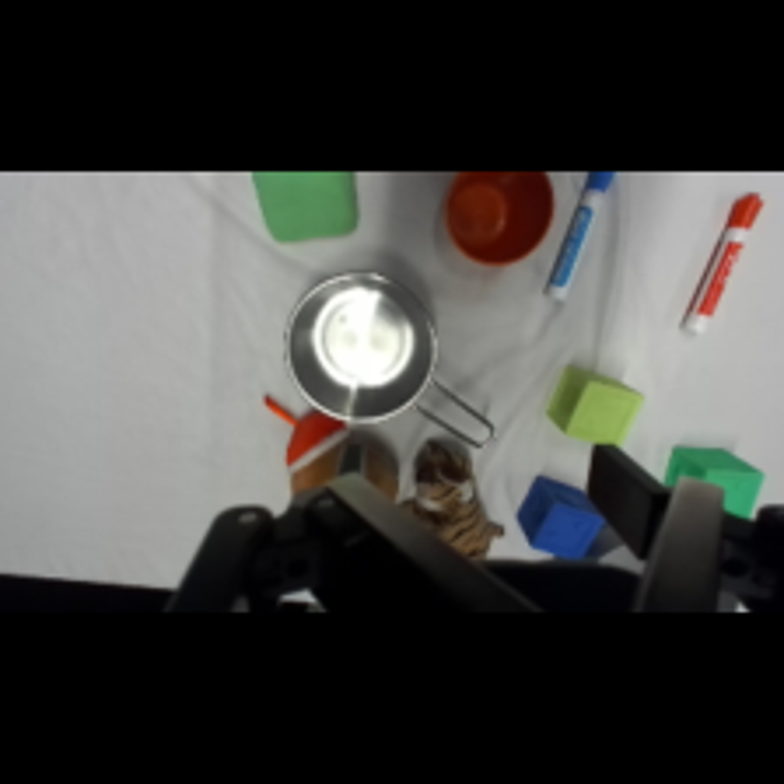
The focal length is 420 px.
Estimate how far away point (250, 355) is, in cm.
41.2
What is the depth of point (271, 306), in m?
0.399
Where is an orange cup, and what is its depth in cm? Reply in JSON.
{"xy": [495, 218], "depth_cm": 37.7}
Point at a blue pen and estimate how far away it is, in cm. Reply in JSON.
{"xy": [565, 271], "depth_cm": 37.7}
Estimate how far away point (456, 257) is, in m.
0.388
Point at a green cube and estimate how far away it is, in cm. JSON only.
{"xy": [589, 407], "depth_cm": 38.0}
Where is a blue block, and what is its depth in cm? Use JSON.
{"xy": [558, 519], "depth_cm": 41.5}
